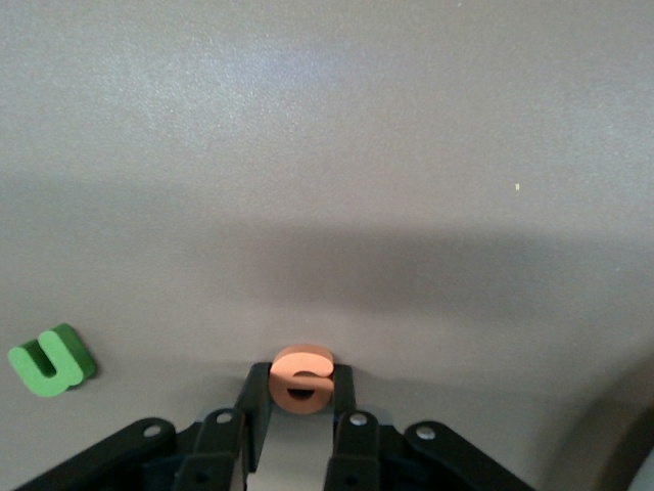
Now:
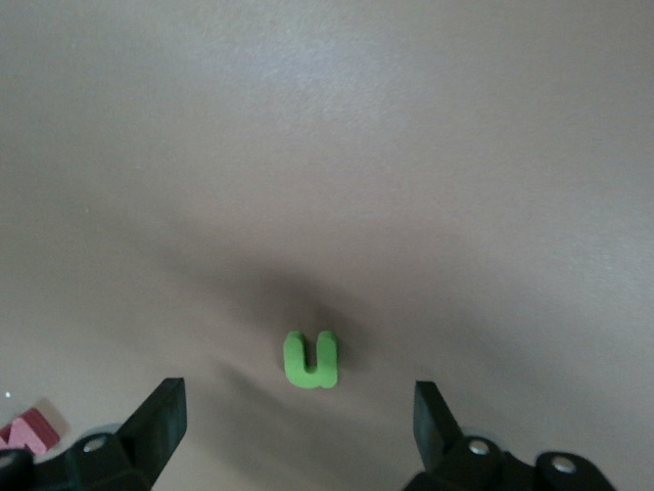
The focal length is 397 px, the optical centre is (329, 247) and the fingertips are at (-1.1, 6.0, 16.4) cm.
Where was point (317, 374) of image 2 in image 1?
[59, 375]
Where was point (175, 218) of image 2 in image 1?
out of view
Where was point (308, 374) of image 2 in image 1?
[50, 378]
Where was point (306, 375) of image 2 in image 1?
[48, 380]
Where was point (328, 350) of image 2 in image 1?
[55, 344]
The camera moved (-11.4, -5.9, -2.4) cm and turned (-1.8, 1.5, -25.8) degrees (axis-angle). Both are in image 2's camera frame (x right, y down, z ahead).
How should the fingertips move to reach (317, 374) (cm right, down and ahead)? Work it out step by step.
Same point in image 1: (59, 375)
Lens distortion: small
Without the rotation = (59, 375) rotated by (1.8, -1.5, 25.8) degrees = (18, 230)
Shift in x = 18 - 317 = -299 px
Pixels from centre = 18 - 329 = -311 px
Depth = (focal length * move right - pixels from centre * move ahead) / shift = (397 * (-11.4) - (-311) * (-2.4)) / (-299) = (-4525.8 - 746.4) / (-299) = -5272.2 / (-299) = 17.6 cm
Right of the camera = (x - centre x) * depth / focal length = (317 - 329) * 17.6 / 397 = -0.5 cm
Down from the camera = (y - centre y) * depth / focal length = (374 - 247) * 17.6 / 397 = 5.6 cm
Offset = (right, down, depth) - fingertips = (-0.5, 5.6, 17.6) - (-1.1, 6.0, 16.4) = (0.6, -0.4, 1.2) cm
If I closed now, would that point be between the fingertips? maybe
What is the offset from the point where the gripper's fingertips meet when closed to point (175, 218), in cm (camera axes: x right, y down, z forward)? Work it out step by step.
Same point in image 1: out of view, so can't triangulate
Depth by eye: about 17.4 cm
Right of the camera = (x - centre x) * depth / focal length = (175 - 329) * 17.4 / 397 = -6.7 cm
Down from the camera = (y - centre y) * depth / focal length = (218 - 247) * 17.4 / 397 = -1.3 cm
Offset = (right, down, depth) - fingertips = (-6.7, -1.3, 17.4) - (-1.1, 6.0, 16.4) = (-5.6, -7.3, 1.0) cm
If I closed now, would that point be between the fingertips? no
